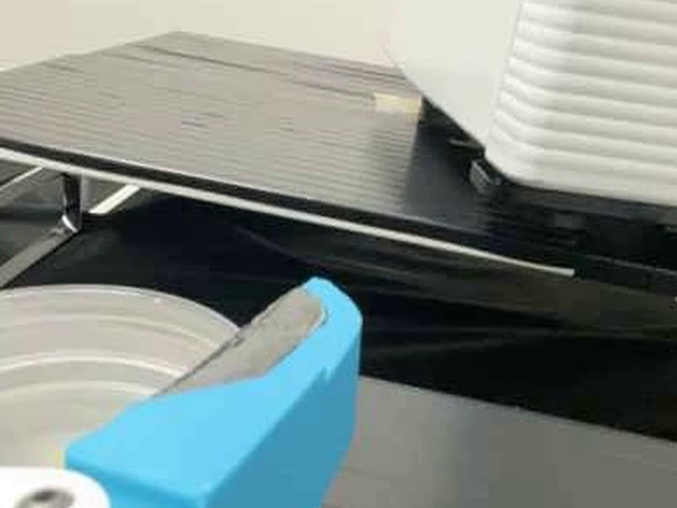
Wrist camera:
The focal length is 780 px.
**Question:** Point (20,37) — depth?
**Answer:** 92.7 cm.

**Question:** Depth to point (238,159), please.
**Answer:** 40.3 cm.

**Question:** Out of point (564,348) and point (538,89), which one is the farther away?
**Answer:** Point (564,348).

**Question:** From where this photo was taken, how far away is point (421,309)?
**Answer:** 52.5 cm.

